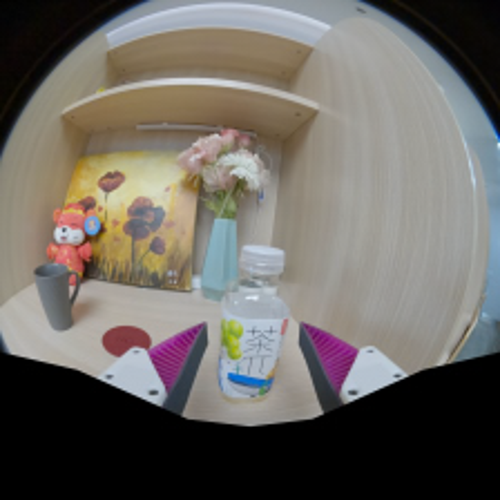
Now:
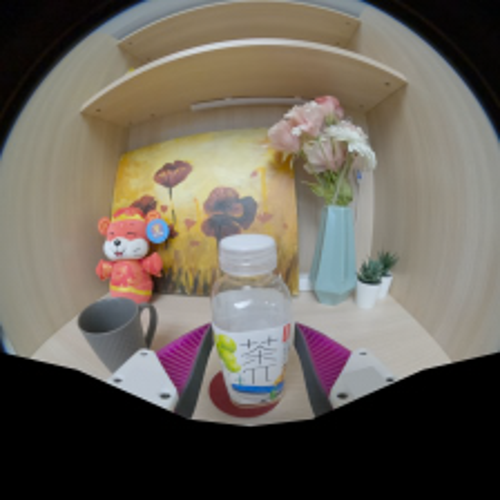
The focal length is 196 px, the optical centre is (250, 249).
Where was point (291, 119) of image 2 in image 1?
[195, 147]
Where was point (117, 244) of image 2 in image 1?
[63, 231]
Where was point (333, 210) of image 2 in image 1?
[218, 222]
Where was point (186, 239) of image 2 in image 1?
[111, 235]
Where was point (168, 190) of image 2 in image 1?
[105, 194]
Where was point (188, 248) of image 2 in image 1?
[112, 243]
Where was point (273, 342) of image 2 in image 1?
moved
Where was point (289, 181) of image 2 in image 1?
[192, 197]
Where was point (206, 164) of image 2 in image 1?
[135, 176]
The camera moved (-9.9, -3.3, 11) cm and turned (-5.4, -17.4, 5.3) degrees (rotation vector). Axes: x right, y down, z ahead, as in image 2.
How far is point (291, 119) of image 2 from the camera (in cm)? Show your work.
Same point in image 1: (195, 147)
Lens distortion: too large to triangulate
Estimated depth ≈ 27.9 cm
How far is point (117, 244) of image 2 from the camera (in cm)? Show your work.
Same point in image 1: (63, 231)
Lens distortion: too large to triangulate
Estimated depth ≈ 32.8 cm
